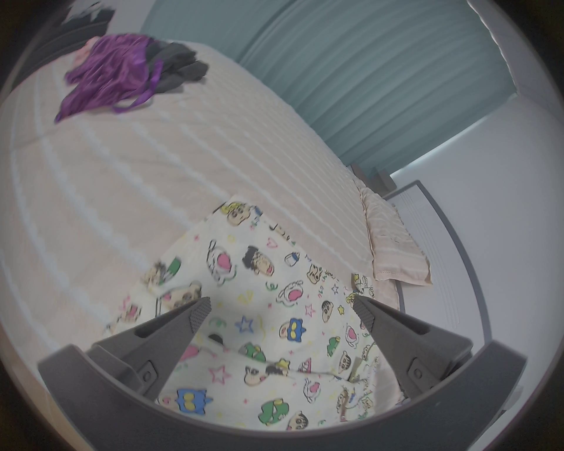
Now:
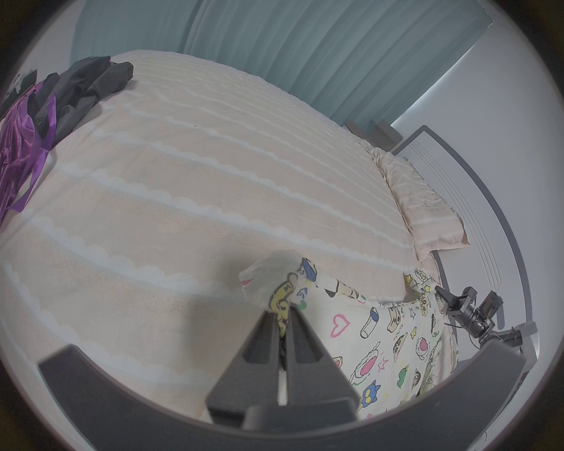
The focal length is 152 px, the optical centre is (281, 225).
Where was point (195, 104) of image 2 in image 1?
[240, 114]
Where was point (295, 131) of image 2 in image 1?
[299, 153]
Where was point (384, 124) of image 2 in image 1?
[384, 173]
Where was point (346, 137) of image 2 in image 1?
[343, 173]
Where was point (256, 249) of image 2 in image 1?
[250, 192]
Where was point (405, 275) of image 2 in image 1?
[353, 273]
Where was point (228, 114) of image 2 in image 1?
[258, 127]
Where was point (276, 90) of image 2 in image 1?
[300, 121]
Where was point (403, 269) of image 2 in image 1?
[353, 269]
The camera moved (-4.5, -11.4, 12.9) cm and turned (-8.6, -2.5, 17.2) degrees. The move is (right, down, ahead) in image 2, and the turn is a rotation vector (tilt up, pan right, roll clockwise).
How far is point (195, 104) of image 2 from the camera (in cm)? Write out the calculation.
In image 1: (240, 114)
Lens distortion: too large to triangulate
Depth by eye ≈ 24.2 cm
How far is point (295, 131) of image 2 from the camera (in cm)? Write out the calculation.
In image 1: (299, 153)
Lens distortion: too large to triangulate
Depth by eye ≈ 39.2 cm
